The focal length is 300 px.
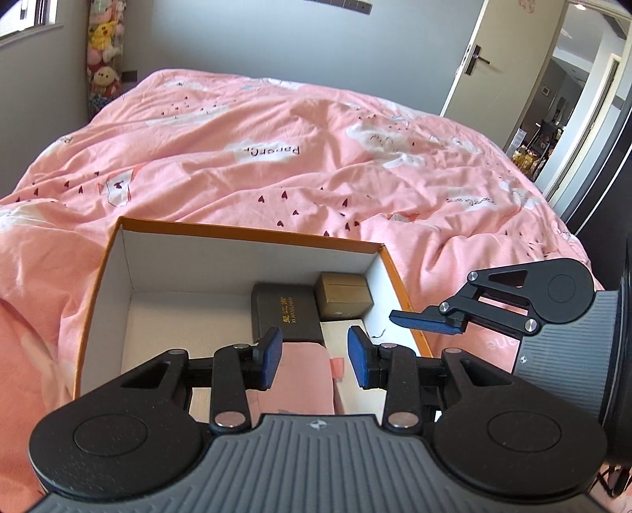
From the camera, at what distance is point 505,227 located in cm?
61.9

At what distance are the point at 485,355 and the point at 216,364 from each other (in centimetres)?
38.3

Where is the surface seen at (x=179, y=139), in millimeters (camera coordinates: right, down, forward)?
(-289, -261, 529)

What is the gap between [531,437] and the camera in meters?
0.044

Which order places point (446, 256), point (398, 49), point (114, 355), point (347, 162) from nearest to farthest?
point (114, 355) → point (446, 256) → point (347, 162) → point (398, 49)

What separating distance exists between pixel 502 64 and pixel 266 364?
2501 mm

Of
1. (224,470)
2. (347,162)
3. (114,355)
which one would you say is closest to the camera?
(224,470)

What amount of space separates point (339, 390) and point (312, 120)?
0.645 m

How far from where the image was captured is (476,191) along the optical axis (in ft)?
2.442

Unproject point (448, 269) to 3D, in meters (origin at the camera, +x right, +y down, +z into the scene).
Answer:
(0.204, 0.009, 0.428)

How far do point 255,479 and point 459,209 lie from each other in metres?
0.715

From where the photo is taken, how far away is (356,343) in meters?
0.129

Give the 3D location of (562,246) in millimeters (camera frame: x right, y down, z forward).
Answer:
(758, -56, 675)

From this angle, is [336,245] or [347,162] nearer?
[336,245]

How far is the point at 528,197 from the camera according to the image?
0.853 metres

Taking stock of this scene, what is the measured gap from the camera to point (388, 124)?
80.6 centimetres

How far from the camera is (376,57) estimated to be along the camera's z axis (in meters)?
1.617

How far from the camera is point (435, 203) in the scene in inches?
25.29

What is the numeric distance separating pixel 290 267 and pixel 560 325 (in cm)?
27.8

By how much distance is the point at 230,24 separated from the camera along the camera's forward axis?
1362mm

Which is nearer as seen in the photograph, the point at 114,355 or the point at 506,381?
the point at 506,381

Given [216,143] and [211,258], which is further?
[216,143]

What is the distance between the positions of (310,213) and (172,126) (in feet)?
1.328
